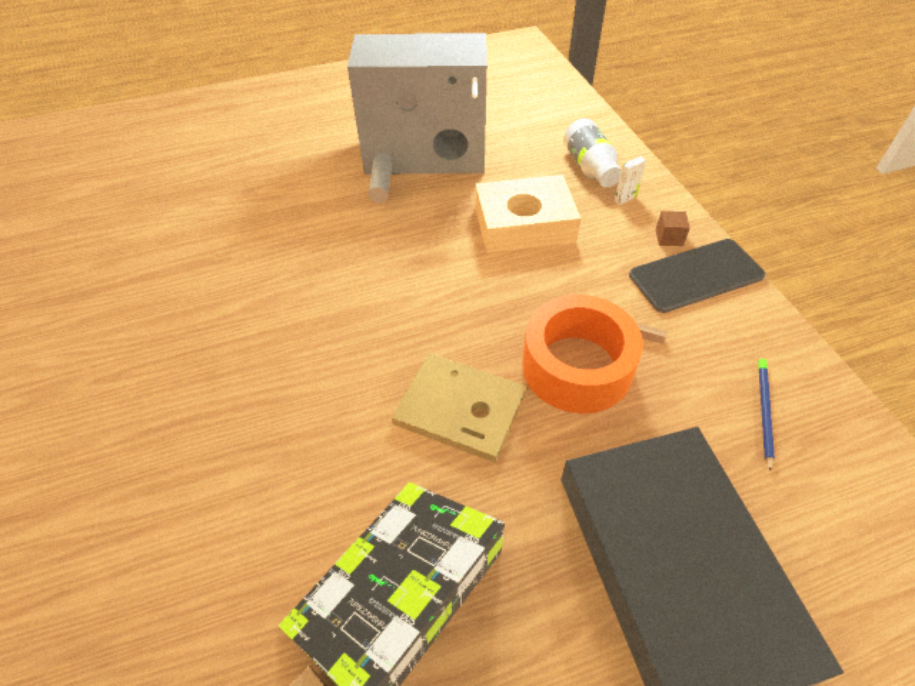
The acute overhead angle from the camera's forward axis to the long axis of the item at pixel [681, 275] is 69°.
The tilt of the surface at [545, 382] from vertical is 0°.
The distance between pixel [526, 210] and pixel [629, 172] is 13.0 centimeters.
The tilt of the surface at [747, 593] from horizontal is 0°.
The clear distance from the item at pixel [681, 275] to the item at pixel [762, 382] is 9.1 centimeters.
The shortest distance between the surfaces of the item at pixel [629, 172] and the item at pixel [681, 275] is 10.7 centimeters.
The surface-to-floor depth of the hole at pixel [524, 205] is 3.2 centimeters.
